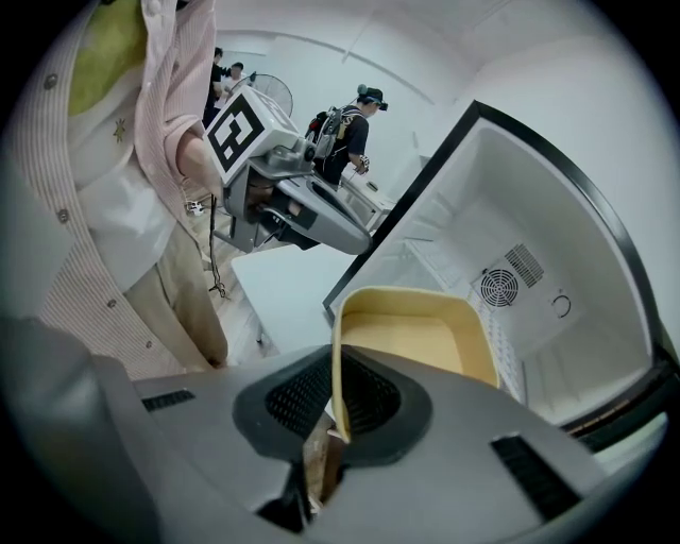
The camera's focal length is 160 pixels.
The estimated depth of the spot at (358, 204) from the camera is 1.52 metres.
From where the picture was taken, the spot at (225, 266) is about 1.20 metres away.
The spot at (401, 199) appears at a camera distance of 0.21 metres.
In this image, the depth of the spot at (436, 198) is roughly 0.19 metres.
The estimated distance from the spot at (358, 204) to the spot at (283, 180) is 1.52 metres.
